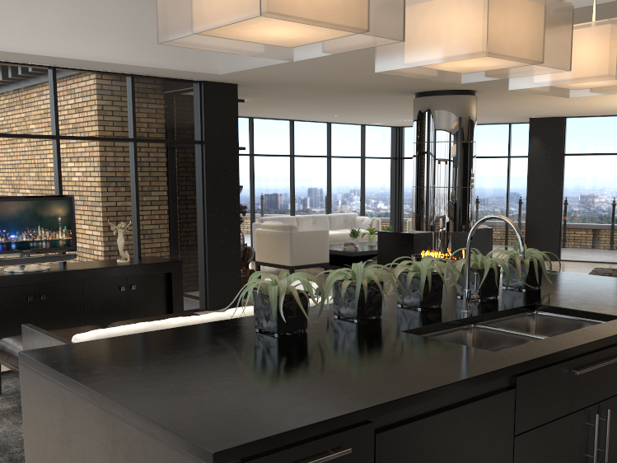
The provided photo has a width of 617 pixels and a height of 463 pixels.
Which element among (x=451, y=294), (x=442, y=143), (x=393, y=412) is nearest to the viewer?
(x=393, y=412)

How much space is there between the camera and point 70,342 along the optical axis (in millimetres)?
3944

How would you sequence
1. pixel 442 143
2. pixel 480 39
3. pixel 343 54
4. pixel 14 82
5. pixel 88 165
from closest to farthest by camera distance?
pixel 480 39
pixel 343 54
pixel 14 82
pixel 88 165
pixel 442 143

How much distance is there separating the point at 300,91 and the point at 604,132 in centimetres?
671

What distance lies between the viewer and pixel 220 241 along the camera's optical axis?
893cm

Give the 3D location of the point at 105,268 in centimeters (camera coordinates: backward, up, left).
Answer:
(-729, -38, 201)

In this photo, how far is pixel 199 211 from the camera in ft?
29.0

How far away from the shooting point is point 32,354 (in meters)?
2.35

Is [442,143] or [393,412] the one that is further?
[442,143]

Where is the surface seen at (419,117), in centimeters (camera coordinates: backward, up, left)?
(-979, 152, -149)

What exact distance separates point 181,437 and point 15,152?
6563mm

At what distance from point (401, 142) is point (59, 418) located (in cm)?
1491

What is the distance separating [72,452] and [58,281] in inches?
204

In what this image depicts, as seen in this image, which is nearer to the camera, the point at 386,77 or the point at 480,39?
the point at 480,39

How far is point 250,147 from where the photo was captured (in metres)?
14.1

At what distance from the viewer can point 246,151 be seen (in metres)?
14.0

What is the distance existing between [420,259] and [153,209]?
3648 millimetres

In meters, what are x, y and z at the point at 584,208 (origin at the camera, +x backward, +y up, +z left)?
(-13.67, 0.45, -5.24)

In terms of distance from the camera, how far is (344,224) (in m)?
15.2

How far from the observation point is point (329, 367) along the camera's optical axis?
2158mm

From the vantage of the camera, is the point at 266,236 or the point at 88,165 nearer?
the point at 88,165

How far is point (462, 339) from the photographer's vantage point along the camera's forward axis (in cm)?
289

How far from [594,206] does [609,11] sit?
9324 mm
